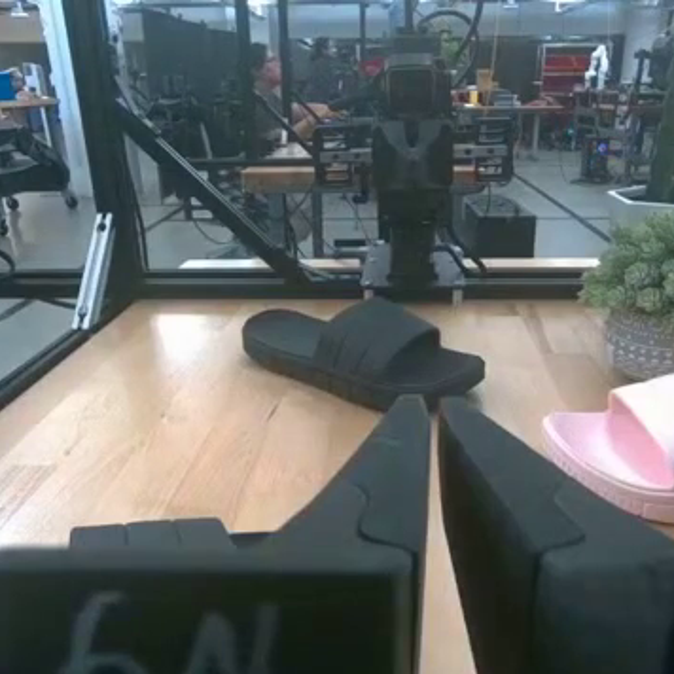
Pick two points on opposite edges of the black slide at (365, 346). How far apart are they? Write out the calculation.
Actual size ≈ 9.6 cm
Edge pixels: (345, 399), (383, 300)
Size in pixels = √((383 − 345)² + (399 − 300)²) = 106 px
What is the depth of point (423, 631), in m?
0.295
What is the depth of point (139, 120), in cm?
70.7
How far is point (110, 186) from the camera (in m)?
0.735
